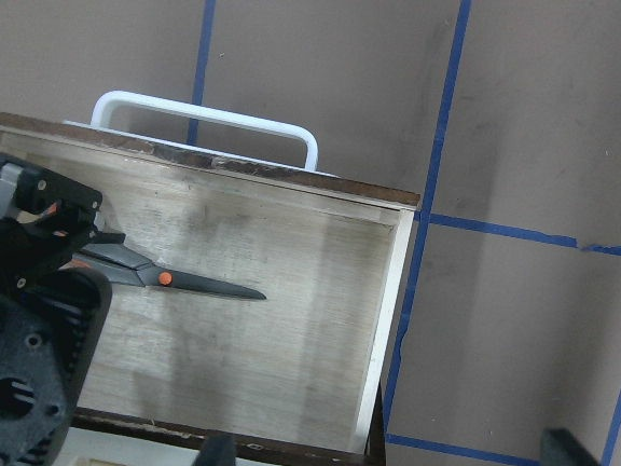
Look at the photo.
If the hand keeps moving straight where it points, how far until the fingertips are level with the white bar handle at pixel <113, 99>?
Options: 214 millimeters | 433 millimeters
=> 214 millimeters
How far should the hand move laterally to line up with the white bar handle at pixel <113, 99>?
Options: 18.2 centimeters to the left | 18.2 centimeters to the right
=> 18.2 centimeters to the left
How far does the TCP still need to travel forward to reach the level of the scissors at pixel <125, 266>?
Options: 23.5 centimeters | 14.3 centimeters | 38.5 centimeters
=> 23.5 centimeters
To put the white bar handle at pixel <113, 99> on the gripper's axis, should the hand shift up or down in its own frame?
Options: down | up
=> up
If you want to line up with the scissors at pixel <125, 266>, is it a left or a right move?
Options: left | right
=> left
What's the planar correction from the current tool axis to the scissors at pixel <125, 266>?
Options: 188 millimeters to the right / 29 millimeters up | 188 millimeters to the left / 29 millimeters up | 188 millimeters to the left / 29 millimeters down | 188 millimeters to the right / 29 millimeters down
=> 188 millimeters to the left / 29 millimeters up
